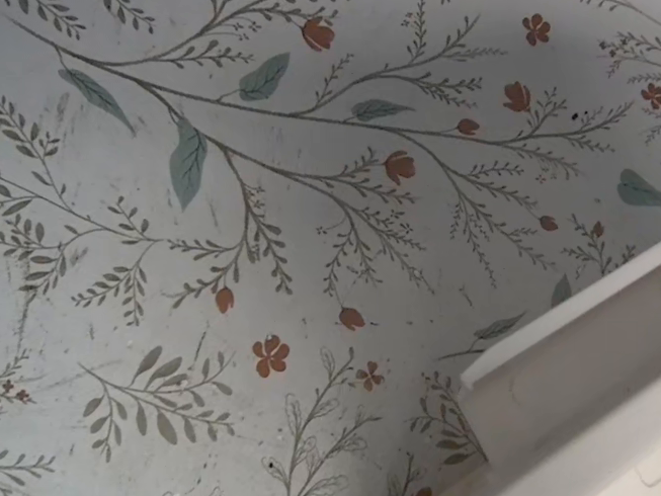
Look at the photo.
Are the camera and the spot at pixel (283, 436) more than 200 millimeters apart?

Yes.

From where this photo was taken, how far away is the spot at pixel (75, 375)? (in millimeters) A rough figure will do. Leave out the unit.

307

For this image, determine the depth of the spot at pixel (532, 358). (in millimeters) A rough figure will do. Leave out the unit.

170

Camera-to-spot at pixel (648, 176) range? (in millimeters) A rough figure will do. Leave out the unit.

347

